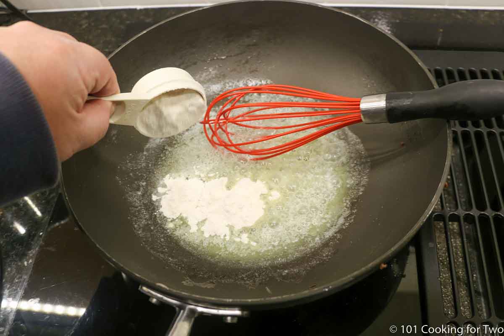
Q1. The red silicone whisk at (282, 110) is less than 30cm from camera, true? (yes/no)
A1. No

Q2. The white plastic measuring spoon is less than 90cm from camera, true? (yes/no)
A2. Yes

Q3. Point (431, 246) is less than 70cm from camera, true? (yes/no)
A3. Yes

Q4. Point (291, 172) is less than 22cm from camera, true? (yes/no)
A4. No

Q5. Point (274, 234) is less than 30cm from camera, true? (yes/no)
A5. No

